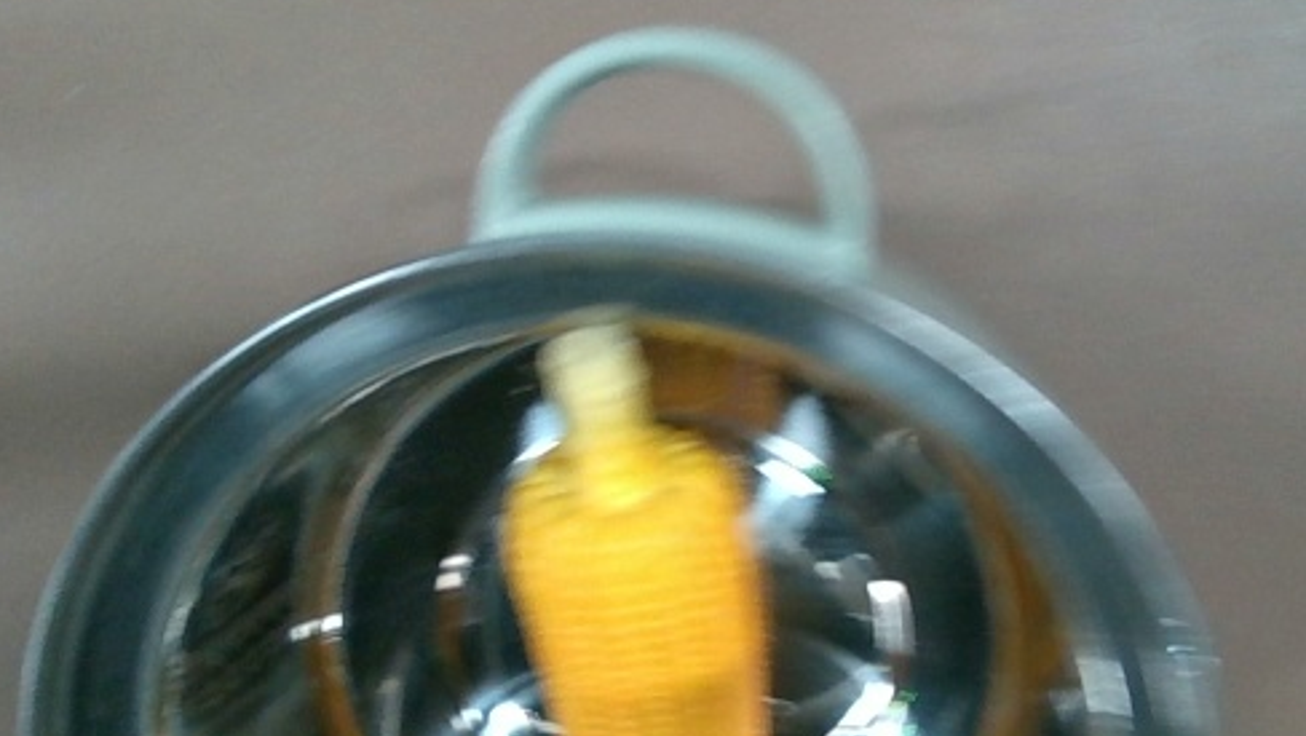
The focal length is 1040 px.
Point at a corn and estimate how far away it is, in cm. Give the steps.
Pixel: (630, 558)
Opposite edges: (539, 665), (764, 620)
Apparent size = √((764 − 539)² + (665 − 620)²) = 229 px
Physical size ≈ 5.4 cm
Distance from the camera = focal length × physical size ÷ apparent size = 1040 × 5.4 ÷ 229 = 24.5 cm
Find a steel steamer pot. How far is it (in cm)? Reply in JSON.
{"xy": [279, 643], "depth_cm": 25.9}
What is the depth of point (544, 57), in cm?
30.3
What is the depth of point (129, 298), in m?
0.323
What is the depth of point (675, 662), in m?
0.241
